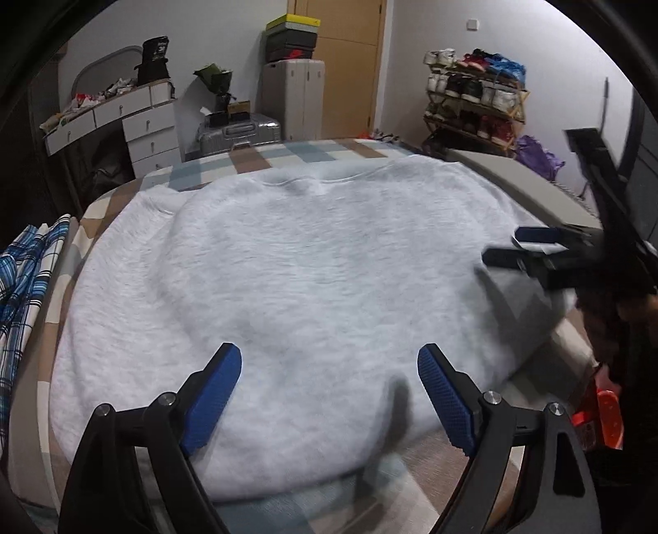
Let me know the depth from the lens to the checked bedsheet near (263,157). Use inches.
Roughly 17.7 in from the viewpoint.
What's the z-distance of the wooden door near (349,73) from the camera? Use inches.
Maybe 63.2 in.
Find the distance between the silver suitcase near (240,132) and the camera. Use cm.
Around 111.9 cm.
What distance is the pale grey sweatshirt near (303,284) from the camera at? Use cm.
Somewhere near 16.9 cm.
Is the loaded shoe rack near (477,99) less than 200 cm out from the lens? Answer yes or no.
yes
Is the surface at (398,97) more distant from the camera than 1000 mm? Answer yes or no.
yes
